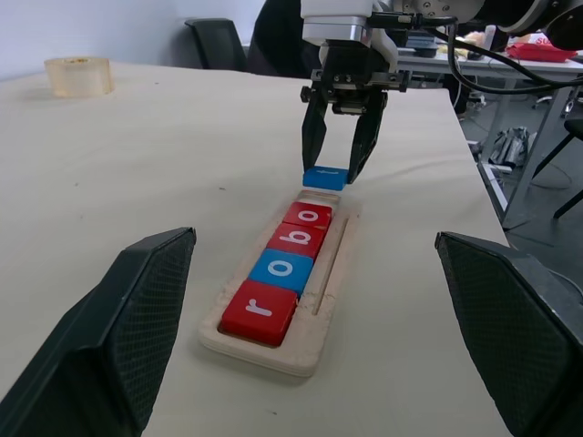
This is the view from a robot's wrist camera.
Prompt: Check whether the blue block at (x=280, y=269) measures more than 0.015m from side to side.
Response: Yes

